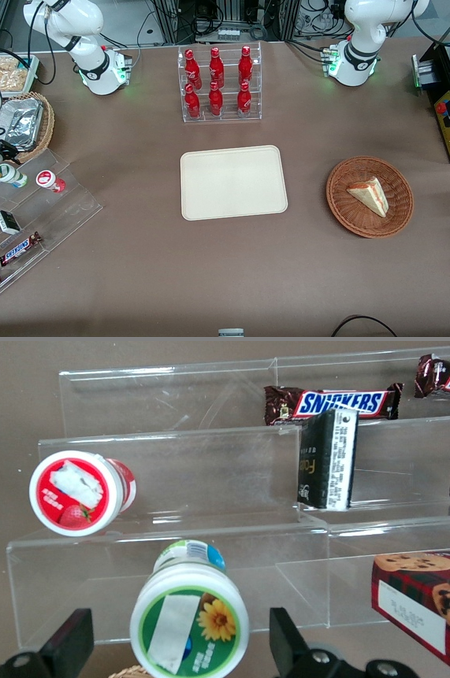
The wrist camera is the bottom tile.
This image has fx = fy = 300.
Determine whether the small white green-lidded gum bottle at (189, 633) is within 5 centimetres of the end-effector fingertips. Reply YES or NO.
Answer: YES
